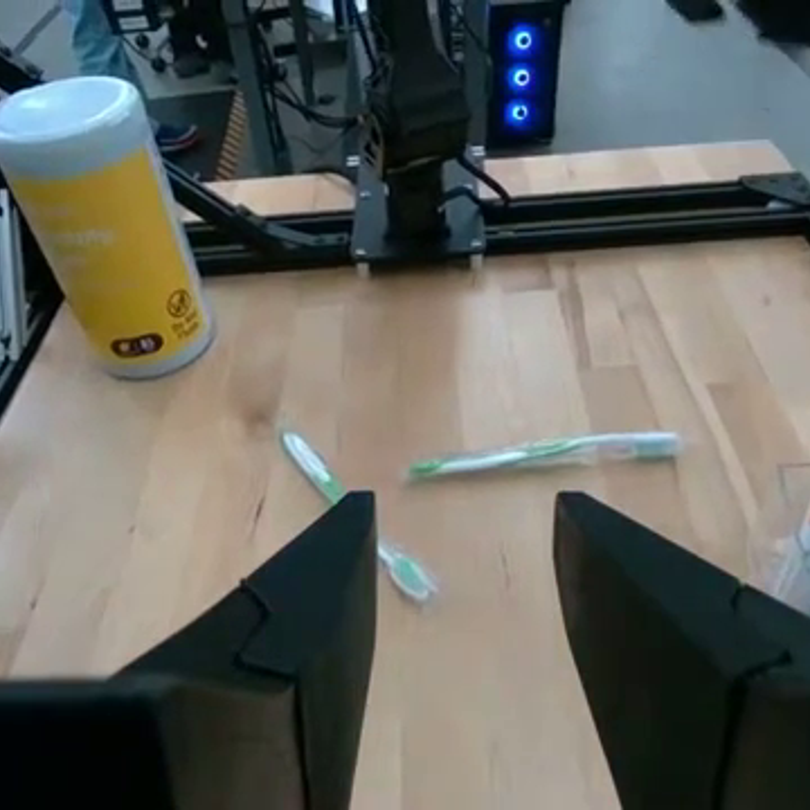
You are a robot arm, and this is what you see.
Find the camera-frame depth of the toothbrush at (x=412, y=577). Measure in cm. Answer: 45.3 cm
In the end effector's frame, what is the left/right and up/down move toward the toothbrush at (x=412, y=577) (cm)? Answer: 0.7 cm to the left, 20.6 cm down
